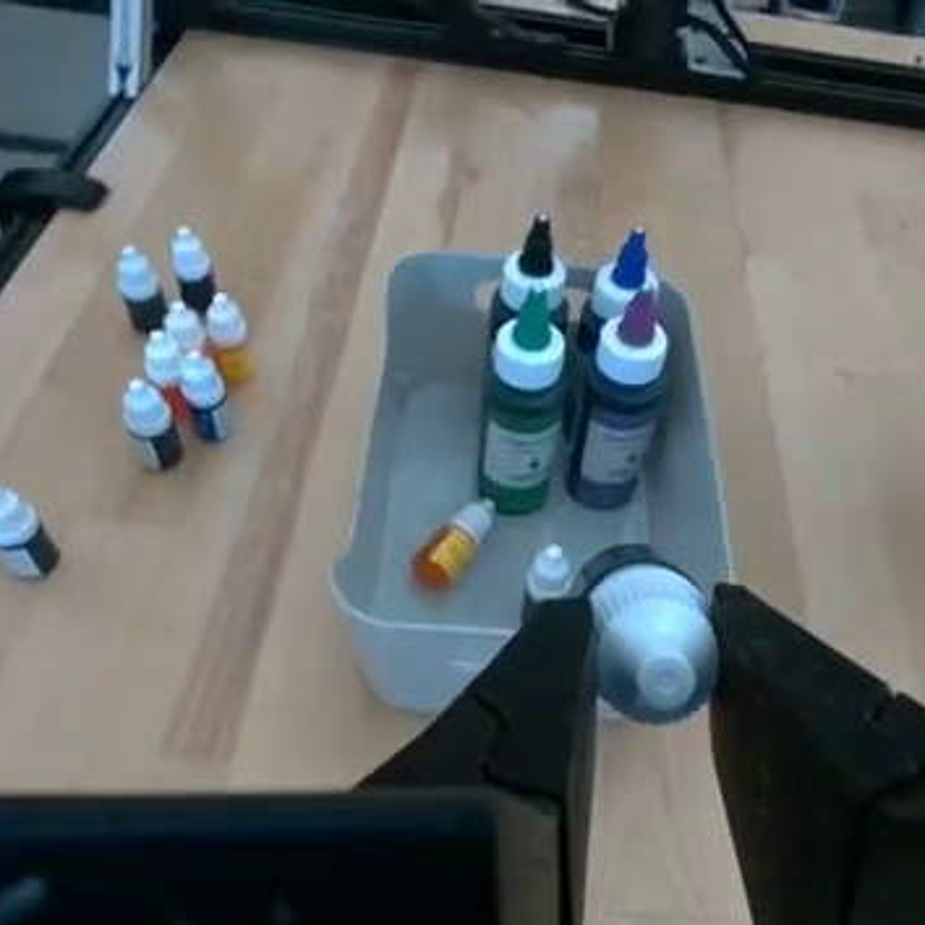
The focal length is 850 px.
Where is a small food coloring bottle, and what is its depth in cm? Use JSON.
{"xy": [448, 550], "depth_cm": 35.9}
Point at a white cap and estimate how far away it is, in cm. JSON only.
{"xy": [192, 265], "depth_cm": 43.2}
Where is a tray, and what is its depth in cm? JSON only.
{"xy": [432, 636], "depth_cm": 27.3}
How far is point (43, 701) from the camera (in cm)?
31.7
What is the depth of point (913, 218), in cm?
61.3
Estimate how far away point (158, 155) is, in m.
0.542
